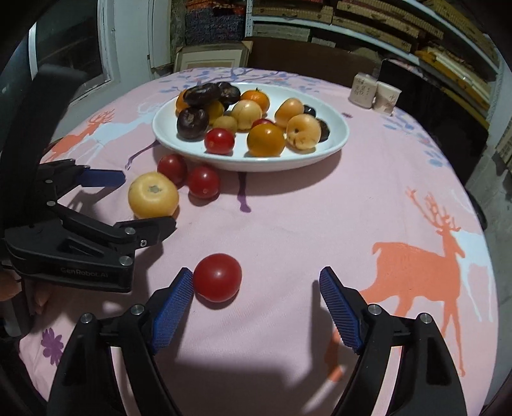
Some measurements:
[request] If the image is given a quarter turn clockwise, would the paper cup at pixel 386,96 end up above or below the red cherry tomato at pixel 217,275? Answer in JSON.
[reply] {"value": "below"}
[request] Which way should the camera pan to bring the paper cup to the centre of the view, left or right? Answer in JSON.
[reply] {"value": "right"}
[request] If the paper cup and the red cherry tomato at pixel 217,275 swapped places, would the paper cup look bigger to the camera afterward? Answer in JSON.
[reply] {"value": "yes"}
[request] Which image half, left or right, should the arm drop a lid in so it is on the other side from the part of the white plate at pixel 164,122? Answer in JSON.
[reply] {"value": "right"}
